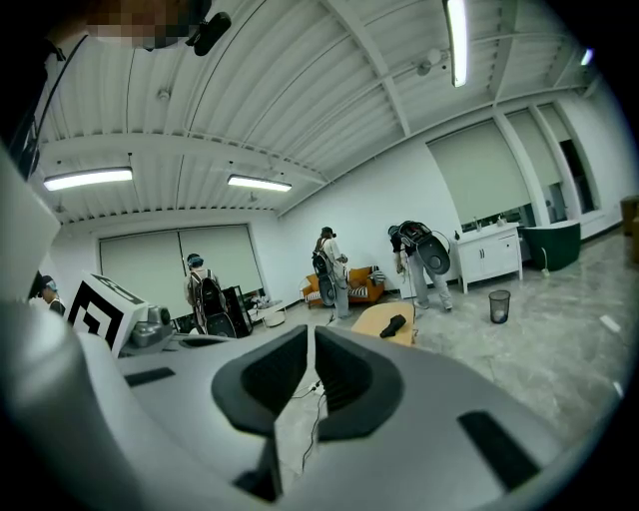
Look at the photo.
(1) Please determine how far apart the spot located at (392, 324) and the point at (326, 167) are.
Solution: 9.4 ft
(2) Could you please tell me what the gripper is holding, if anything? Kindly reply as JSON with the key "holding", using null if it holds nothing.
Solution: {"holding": null}
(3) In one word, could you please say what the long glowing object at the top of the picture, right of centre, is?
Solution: Light
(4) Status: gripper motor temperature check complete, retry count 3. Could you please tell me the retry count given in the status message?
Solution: 3 retries
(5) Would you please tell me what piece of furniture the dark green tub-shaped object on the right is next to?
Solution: A white cabinet
